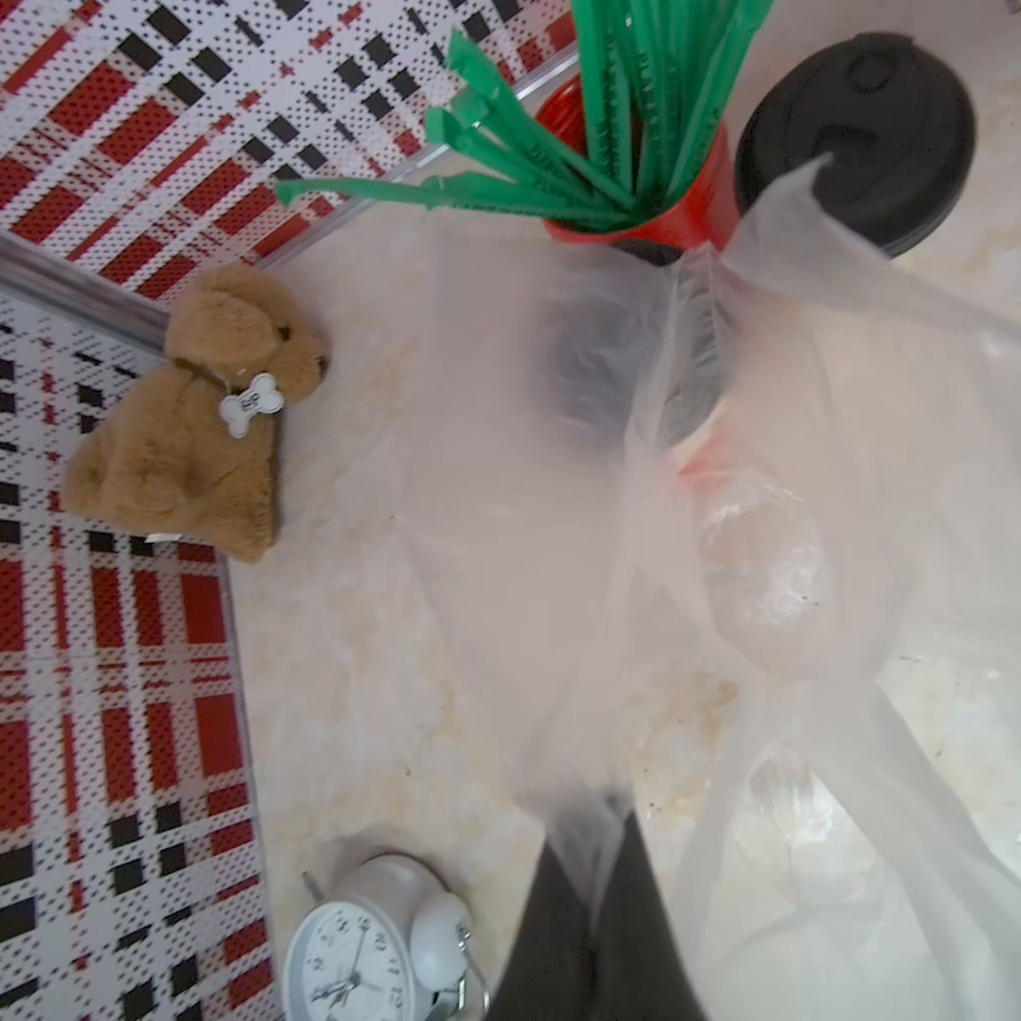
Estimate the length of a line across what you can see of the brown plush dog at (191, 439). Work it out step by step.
True span ≈ 20.7 cm
Opposite edges: (163, 533), (243, 267)
Apparent span = sqrt((243 - 163)^2 + (533 - 267)^2) = 278 px
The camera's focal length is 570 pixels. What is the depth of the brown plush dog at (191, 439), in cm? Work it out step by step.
Depth = focal length * true span / apparent span = 570 * 20.7 / 278 = 42.4 cm
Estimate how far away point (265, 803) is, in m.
0.48
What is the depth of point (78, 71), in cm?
41.8
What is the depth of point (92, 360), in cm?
56.0
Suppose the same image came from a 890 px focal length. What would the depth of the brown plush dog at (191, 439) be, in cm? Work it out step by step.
Depth = focal length * true span / apparent span = 890 * 20.7 / 278 = 66.3 cm
